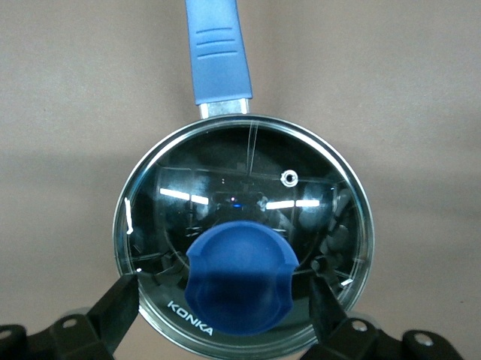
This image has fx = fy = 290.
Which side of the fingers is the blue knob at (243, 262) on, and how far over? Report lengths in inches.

Right by 0.4 in.

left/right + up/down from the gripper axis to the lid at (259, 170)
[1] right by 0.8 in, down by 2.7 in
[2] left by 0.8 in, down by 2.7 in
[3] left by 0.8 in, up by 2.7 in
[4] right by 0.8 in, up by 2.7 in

[4]

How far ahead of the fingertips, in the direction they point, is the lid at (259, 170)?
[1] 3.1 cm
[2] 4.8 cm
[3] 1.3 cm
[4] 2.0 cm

[1]

